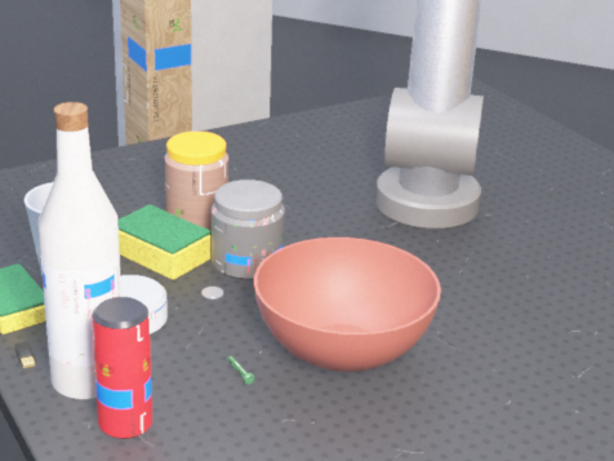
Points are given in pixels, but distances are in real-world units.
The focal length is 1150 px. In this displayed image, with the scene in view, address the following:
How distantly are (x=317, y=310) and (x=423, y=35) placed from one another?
0.38 meters

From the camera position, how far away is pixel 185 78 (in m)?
2.53

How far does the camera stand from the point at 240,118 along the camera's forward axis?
9.657 feet

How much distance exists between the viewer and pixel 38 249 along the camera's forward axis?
132.7 centimetres

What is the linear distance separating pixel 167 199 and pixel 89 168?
0.39 meters

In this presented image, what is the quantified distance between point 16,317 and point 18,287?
4.8 cm

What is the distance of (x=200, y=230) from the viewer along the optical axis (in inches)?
54.57

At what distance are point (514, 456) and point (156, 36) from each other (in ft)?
5.16

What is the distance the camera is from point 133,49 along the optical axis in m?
2.52

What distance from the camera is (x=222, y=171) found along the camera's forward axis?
142.5 cm

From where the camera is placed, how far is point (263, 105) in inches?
116.62

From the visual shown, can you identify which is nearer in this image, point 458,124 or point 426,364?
point 426,364

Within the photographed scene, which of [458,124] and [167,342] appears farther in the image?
[458,124]

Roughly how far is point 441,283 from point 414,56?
11.52 inches

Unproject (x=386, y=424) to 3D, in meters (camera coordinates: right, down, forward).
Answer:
(0.078, 0.190, 1.139)

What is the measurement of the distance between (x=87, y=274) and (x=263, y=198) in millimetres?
318

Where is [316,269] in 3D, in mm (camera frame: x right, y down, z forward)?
(11, 44, 1300)

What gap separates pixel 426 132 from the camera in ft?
4.76

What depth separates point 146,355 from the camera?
42.01 inches

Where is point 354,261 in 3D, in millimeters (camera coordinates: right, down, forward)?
(53, 35, 1303)
